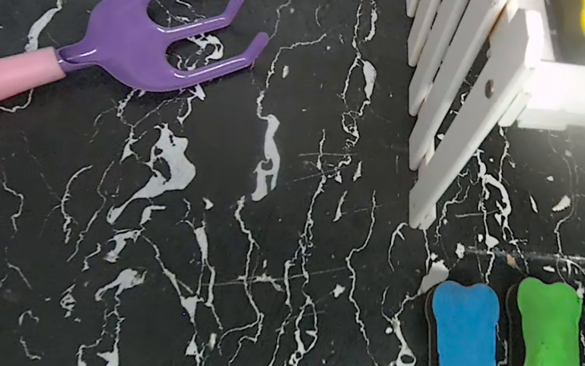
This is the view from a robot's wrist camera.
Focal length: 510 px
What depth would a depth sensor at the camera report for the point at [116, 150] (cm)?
31.7 centimeters
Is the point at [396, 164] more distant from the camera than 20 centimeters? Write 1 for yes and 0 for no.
1
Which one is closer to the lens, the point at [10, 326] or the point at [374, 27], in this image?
the point at [10, 326]
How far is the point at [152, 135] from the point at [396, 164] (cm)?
14.1 centimeters
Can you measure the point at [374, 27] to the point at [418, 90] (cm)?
7.2 centimeters
